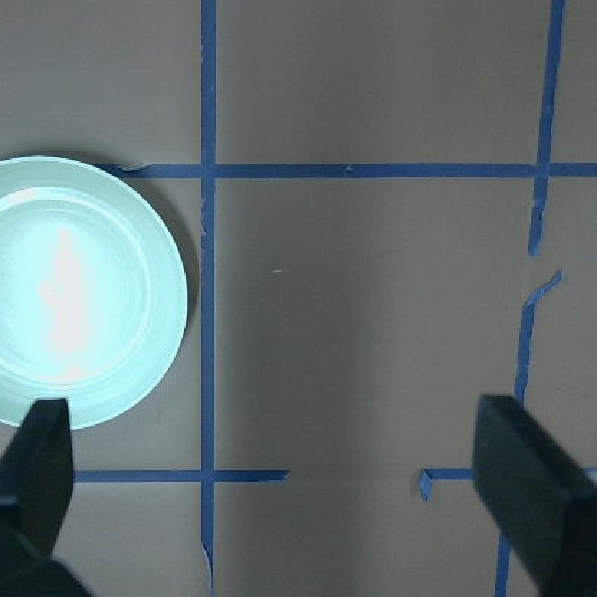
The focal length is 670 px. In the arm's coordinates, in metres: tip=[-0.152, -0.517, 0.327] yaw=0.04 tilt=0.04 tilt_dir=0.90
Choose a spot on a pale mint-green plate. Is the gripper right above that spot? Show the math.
Pale mint-green plate: at (46, 279)
Where the gripper would land: (239, 224)
Offset right in the image ≈ -0.138 m
Offset up in the image ≈ -0.037 m
Image right, in the arm's axes = (cos(yaw), sin(yaw)) = (cos(0.04), sin(0.04)) = (0.999, 0.040)
Image up, in the arm's axes = (-sin(yaw), cos(yaw)) = (-0.040, 0.999)
Move = offset right · image right + offset up · image up = -0.138 · (0.999, 0.040) + (-0.037) · (-0.040, 0.999) = (-0.136, -0.042) m
Goal = tip + move = (-0.152, -0.517) + (-0.136, -0.042) = (-0.288, -0.559) m
Distance to move = √((-0.136)² + (-0.042)²) = 0.142 m
Lined up (within 0.02 m)? 0.142 ≥ 0.02, so no
